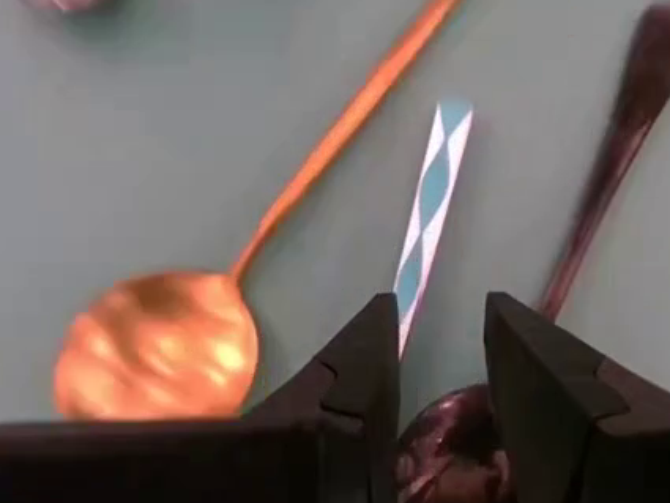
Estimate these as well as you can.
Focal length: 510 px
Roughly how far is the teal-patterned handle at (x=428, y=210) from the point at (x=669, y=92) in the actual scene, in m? A string stretched from the teal-patterned handle at (x=428, y=210) to the point at (x=669, y=92) would measure 0.088 metres.
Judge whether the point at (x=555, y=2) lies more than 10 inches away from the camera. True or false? False.
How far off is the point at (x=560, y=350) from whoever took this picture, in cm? The camera is separated from the point at (x=560, y=350) by 7.6 centimetres.
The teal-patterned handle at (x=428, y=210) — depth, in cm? Relative to the camera, the teal-patterned handle at (x=428, y=210) sits at a depth of 15.2 centimetres.
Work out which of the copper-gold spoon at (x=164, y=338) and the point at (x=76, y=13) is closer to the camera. Of the two, the copper-gold spoon at (x=164, y=338) and the point at (x=76, y=13), the one nearest the camera is the copper-gold spoon at (x=164, y=338).
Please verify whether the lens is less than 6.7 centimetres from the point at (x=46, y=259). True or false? False.
